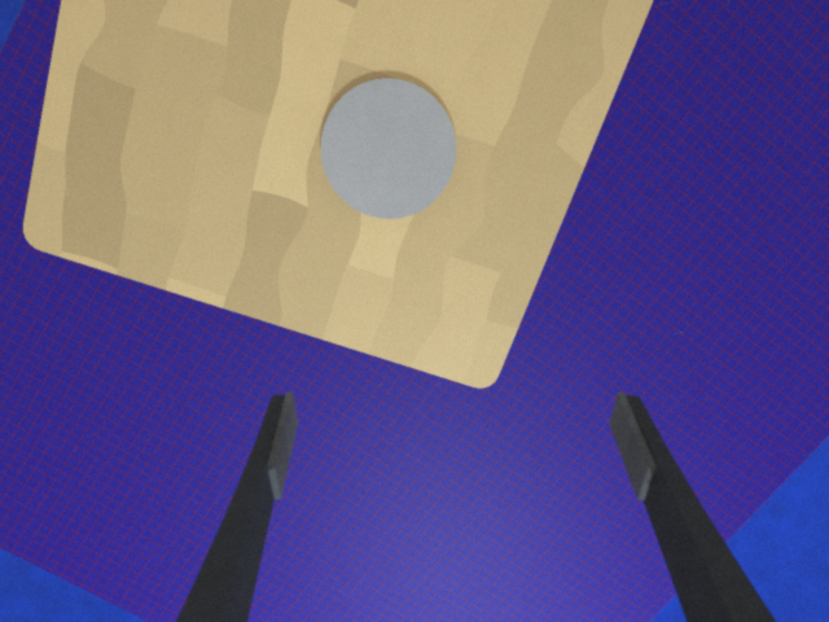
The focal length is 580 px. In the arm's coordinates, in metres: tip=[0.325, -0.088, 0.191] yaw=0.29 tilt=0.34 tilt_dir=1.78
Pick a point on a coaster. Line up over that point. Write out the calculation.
Coaster: at (389, 148)
Going straight down, the gripper lands at: (416, 238)
Gap right in the picture ≈ -0.018 m
Gap up in the picture ≈ 0.061 m
Picture right, in the arm's axes = (cos(yaw), sin(yaw)) = (cos(0.29), sin(0.29)) = (0.958, 0.286)
Picture up, in the arm's axes = (-sin(yaw), cos(yaw)) = (-0.286, 0.958)
Move = gap right × picture right + gap up × picture up = -0.018 × (0.958, 0.286) + 0.061 × (-0.286, 0.958) = (-0.035, 0.053) m
Goal = tip + move = (0.325, -0.088) + (-0.035, 0.053) = (0.290, -0.035) m
Length of the move = √((-0.035)² + 0.053²) = 0.064 m
Lined up before moving (within 0.02 m)? 0.064 ≥ 0.02, so no
